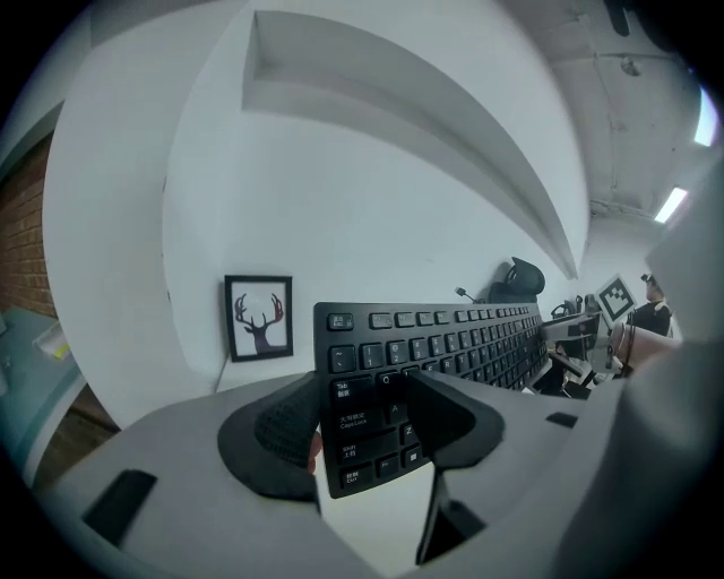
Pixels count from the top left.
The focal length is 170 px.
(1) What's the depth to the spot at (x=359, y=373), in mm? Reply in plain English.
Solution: Roughly 90 mm.
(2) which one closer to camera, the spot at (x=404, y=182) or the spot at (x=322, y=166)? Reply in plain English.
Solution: The closer one is the spot at (x=322, y=166).
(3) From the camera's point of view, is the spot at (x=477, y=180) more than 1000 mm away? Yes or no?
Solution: no
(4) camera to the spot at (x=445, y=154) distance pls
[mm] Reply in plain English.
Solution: That's 424 mm.
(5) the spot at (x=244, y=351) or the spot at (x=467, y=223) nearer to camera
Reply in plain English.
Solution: I'd say the spot at (x=244, y=351).
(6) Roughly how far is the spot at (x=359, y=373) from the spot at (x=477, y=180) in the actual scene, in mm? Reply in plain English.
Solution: It's about 744 mm.
